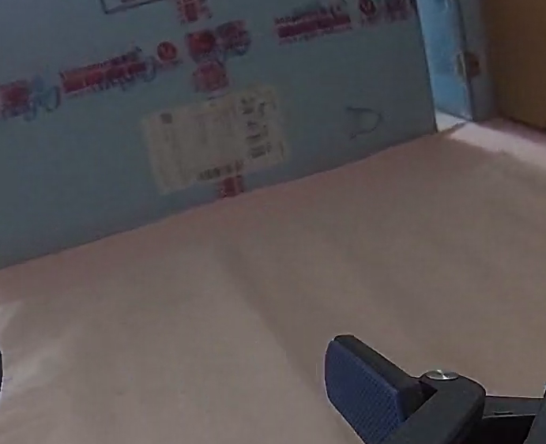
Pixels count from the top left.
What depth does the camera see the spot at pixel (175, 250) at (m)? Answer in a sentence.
The camera sees the spot at pixel (175, 250) at a depth of 0.463 m.
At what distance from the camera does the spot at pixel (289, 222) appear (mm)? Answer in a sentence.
From the lens, the spot at pixel (289, 222) is about 471 mm away.
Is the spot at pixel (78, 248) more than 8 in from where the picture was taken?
Yes
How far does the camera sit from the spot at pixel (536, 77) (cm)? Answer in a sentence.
The depth of the spot at pixel (536, 77) is 52.5 cm.
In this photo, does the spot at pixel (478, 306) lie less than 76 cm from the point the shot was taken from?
Yes
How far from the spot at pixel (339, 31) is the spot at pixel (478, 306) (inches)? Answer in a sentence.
Between the spot at pixel (478, 306) and the spot at pixel (339, 31), the distance is 12.8 in.
